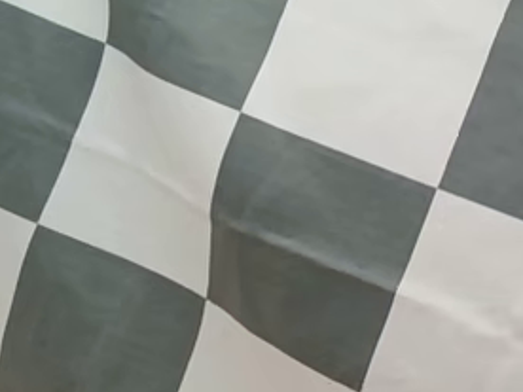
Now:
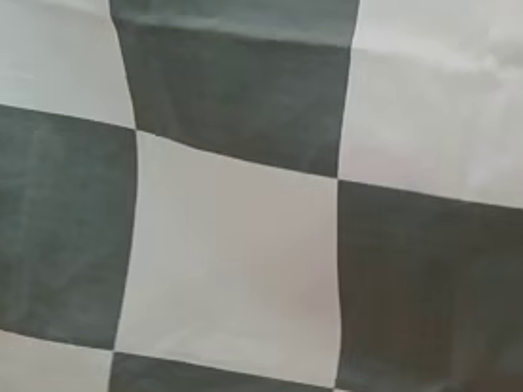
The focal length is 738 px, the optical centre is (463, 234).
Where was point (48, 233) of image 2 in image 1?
[112, 366]
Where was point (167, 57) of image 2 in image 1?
[246, 257]
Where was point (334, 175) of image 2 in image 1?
[358, 389]
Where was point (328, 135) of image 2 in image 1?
[361, 357]
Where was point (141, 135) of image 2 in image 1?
[209, 304]
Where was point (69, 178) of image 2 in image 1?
[141, 326]
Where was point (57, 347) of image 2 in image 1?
out of view
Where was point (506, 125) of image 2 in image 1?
[508, 390]
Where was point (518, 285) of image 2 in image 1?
out of view
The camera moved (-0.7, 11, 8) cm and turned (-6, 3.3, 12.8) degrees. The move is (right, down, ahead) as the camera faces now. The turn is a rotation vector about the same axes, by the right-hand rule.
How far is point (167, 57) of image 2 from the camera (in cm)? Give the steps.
In image 1: (246, 257)
Lens distortion: small
With the camera's turn undone = (246, 257) rotated by (6, -3.3, -12.8) degrees = (202, 233)
Parallax in y = 233 - 57 = 176 px
Pixels from centre = 233 - 234 = -1 px
Depth = (focal length · move down - pixels from centre · move ahead) / parallax = (738 · 11 - (-1) · 8) / 176 = (8118 - (-8)) / 176 = 8126 / 176 = 46.2 cm
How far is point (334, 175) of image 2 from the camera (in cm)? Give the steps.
In image 1: (358, 389)
Lens distortion: small
With the camera's turn undone = (358, 389) rotated by (6, -3.3, -12.8) degrees = (345, 335)
Parallax in y = 335 - 175 = 160 px
Pixels from centre = 335 - 234 = 101 px
Depth = (focal length · move down - pixels from centre · move ahead) / parallax = (738 · 11 - 101 · 8) / 160 = (8118 - 808) / 160 = 7310 / 160 = 45.7 cm
